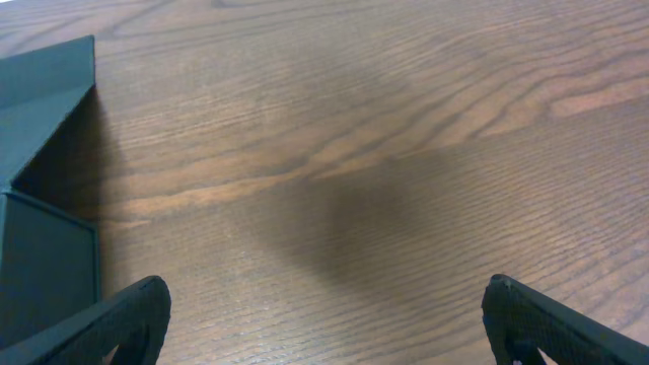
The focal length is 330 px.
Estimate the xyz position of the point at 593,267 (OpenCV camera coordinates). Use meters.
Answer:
(0.200, 0.063, 0.239)

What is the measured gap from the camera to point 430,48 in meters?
0.340

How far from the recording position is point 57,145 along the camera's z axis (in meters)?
0.312

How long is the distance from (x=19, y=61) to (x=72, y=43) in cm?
5.7

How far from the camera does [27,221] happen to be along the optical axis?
20.8 cm

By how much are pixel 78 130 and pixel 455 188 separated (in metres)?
0.355

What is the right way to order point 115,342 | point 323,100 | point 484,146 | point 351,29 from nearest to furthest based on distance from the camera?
point 115,342, point 484,146, point 323,100, point 351,29

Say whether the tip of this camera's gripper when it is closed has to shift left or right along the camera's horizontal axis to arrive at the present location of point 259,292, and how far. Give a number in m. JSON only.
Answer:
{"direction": "left", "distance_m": 0.046}

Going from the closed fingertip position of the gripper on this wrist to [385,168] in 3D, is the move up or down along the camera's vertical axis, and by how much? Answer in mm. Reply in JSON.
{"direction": "up", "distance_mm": 45}

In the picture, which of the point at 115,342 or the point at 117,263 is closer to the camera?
the point at 115,342

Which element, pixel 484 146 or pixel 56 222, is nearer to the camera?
pixel 56 222

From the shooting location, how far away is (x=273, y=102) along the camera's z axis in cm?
32.0

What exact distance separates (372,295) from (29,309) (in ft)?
0.699

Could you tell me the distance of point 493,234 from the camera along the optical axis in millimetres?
253

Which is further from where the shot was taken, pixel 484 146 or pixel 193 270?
pixel 484 146

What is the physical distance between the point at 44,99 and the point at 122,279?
217 millimetres

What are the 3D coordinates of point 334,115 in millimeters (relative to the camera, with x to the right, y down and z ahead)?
(12, -62, 309)

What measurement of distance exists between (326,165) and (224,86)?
0.138 metres

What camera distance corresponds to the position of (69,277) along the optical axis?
0.744ft

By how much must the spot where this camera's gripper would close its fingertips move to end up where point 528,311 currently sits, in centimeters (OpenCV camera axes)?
(4.7, -0.5, -2.1)

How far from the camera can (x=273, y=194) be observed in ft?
0.912

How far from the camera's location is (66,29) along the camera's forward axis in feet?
1.251

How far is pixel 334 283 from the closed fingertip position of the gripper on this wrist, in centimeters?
15.5

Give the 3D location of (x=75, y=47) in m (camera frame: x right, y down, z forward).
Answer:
(-0.276, -0.150, 0.366)

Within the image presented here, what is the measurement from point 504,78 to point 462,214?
153 mm

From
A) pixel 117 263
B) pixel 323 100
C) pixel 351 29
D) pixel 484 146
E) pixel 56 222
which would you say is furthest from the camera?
pixel 351 29

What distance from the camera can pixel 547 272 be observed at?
0.239 meters
